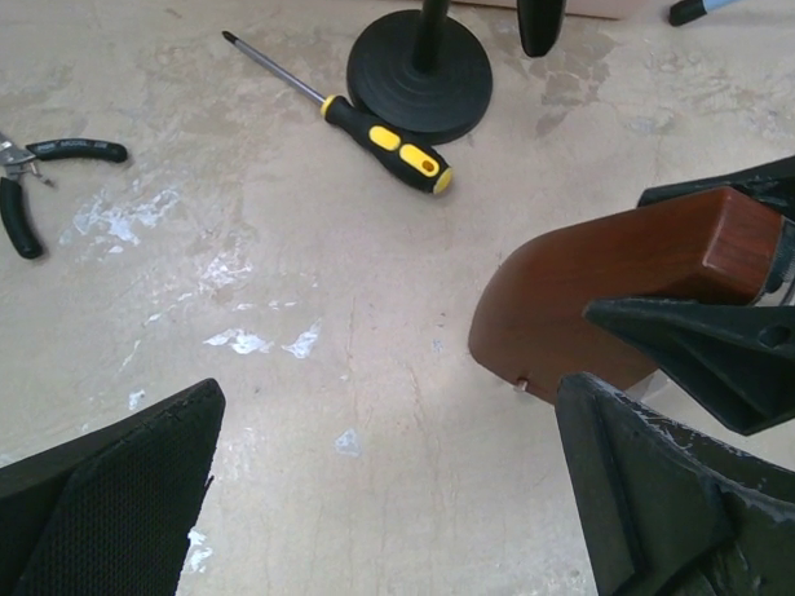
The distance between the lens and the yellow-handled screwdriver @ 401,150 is 37.3 centimetres.
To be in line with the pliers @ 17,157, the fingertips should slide 25.9 centimetres left.
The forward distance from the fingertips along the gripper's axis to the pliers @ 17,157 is 22.5 centimetres.
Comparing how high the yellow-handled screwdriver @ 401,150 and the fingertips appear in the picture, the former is higher.
